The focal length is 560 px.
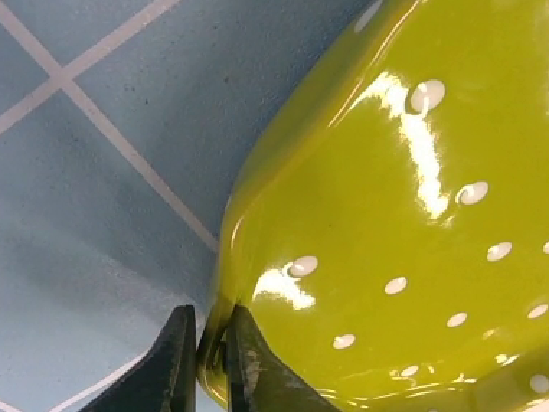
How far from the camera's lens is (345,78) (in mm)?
117

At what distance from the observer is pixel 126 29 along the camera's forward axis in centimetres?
10.2

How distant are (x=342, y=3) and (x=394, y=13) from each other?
10mm

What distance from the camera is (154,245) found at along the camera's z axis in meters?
0.138

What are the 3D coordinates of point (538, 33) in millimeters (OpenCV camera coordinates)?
(55, -36, 125)

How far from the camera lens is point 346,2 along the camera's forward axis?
0.115 meters

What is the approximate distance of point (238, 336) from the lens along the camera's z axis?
114mm

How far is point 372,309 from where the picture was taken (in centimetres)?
17.2

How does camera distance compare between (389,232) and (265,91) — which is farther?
(389,232)

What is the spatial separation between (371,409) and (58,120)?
0.158 meters

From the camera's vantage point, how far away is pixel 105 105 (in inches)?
4.35

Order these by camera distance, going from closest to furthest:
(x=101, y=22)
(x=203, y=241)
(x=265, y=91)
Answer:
(x=101, y=22) → (x=265, y=91) → (x=203, y=241)

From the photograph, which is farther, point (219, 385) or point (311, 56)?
point (219, 385)

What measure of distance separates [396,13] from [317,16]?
1.5cm

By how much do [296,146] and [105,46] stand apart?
44 millimetres

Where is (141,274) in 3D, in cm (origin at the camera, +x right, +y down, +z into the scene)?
(-3.4, 1.8, 14.3)

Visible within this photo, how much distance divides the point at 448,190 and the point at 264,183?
0.172 ft

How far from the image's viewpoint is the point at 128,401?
0.265 ft

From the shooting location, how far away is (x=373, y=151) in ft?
0.435

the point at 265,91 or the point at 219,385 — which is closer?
the point at 265,91

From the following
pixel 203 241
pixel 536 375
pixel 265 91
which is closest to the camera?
pixel 265 91

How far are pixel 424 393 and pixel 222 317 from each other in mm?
112

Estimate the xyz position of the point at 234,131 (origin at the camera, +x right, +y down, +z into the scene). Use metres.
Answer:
(-0.009, -0.016, 0.125)
